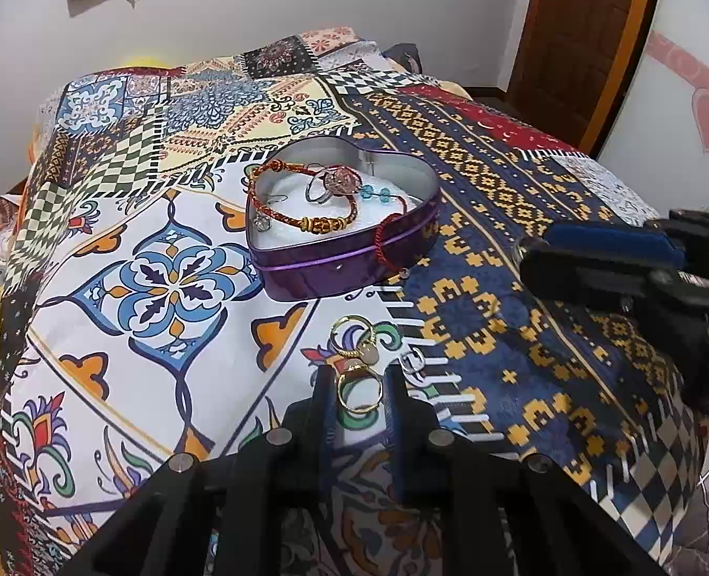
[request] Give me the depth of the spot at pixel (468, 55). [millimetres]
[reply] Approximately 1477 millimetres
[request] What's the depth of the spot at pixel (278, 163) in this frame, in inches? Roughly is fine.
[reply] Approximately 7 inches
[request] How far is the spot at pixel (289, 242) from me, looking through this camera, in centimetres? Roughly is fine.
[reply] Approximately 13 centimetres
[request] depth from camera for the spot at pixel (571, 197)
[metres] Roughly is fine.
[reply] Approximately 0.18 metres
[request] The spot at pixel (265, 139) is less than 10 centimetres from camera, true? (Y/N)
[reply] N
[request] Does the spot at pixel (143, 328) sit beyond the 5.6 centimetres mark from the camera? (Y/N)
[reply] Y
